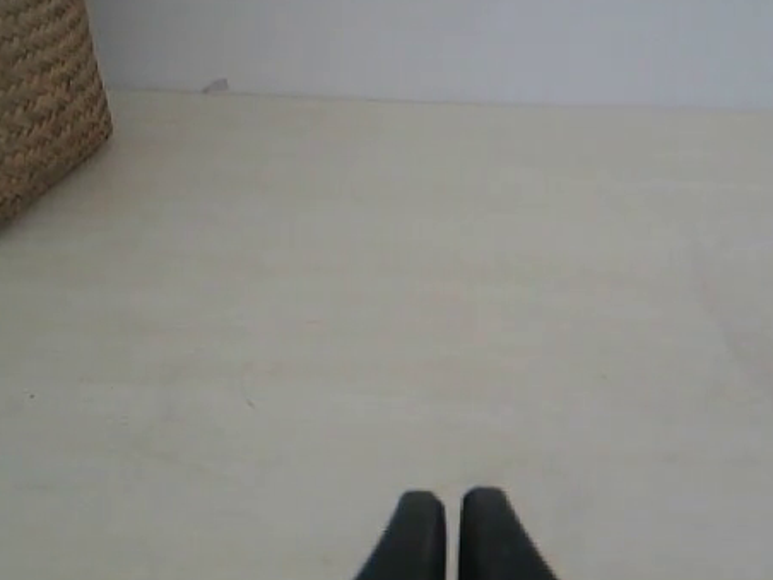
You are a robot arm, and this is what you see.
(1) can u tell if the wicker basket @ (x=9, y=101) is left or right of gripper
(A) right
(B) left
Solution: B
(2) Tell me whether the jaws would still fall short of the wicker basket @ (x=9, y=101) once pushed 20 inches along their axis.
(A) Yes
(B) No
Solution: B
